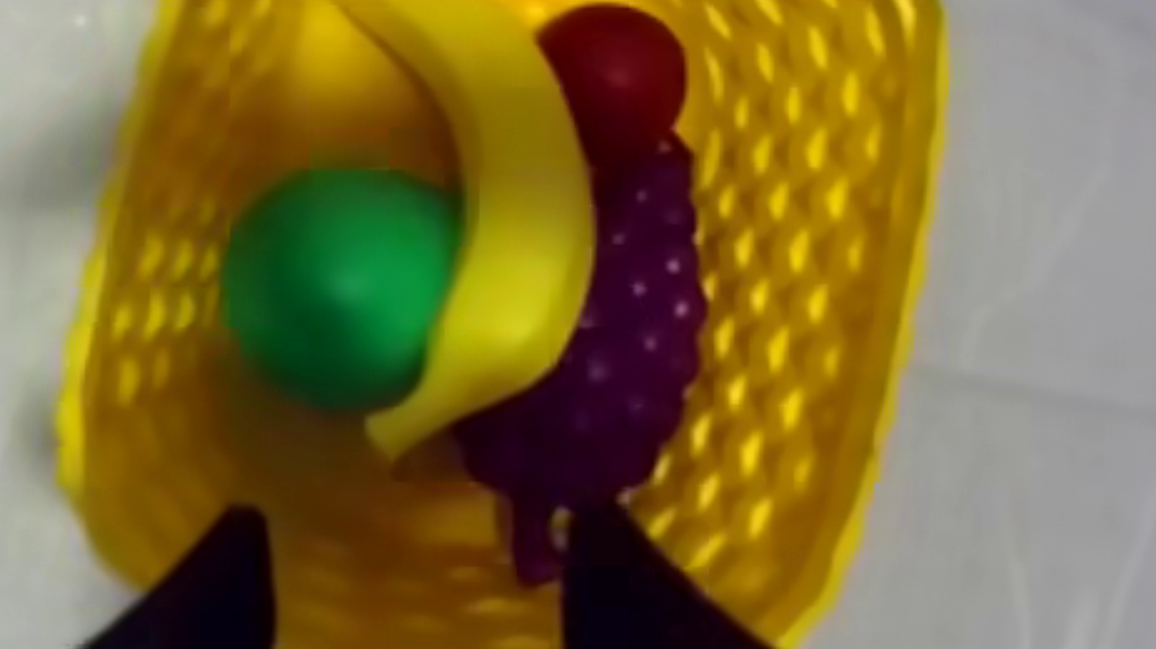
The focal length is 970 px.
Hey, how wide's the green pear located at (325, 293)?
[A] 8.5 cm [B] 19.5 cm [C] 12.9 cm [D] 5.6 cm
D
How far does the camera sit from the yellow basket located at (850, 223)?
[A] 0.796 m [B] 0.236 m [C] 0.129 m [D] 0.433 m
B
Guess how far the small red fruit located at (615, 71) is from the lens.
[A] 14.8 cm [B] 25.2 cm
B
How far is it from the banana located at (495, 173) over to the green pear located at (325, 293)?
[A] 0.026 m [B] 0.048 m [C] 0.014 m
B
